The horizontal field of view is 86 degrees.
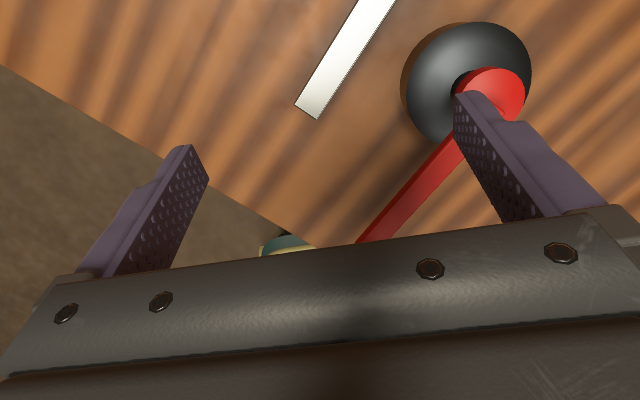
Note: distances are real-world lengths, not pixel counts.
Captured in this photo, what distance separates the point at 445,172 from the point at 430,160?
14 mm

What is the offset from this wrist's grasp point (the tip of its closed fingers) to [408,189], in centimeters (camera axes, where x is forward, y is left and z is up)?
(11.2, -6.7, -1.8)

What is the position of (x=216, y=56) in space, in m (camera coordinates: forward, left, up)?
(0.321, 0.096, 0.133)

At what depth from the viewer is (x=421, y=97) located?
28.5cm

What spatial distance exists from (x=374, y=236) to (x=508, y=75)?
148 millimetres

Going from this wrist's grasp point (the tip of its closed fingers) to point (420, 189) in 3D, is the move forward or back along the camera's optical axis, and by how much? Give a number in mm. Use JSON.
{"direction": "forward", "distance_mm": 111}

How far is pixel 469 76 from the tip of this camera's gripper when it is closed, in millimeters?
150

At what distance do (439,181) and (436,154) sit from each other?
0.069ft

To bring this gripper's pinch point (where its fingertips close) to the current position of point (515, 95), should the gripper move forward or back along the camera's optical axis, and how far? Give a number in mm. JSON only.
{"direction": "forward", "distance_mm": 84}

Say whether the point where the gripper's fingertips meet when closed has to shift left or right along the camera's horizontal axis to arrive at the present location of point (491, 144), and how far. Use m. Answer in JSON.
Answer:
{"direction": "right", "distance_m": 0.052}

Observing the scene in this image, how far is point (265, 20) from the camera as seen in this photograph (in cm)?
30.5

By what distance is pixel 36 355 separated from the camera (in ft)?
0.206

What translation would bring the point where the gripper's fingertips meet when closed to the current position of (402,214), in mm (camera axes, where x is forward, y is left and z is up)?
(121, -64, -37)

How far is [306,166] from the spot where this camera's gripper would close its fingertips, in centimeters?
21.6

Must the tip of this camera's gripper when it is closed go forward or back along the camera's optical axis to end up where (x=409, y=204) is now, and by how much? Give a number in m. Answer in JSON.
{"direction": "forward", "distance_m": 0.117}

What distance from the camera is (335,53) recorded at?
307mm

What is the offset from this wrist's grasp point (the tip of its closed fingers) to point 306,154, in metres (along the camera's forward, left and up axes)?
(0.209, 0.014, 0.021)

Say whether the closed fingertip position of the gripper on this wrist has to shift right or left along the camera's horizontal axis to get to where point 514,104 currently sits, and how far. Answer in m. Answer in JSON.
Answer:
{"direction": "right", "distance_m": 0.133}

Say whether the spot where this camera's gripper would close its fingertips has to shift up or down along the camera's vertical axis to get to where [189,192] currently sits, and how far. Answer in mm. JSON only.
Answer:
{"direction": "down", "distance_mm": 23}

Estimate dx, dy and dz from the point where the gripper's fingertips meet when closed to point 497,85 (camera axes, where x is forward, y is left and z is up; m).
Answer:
(0.081, -0.118, 0.051)
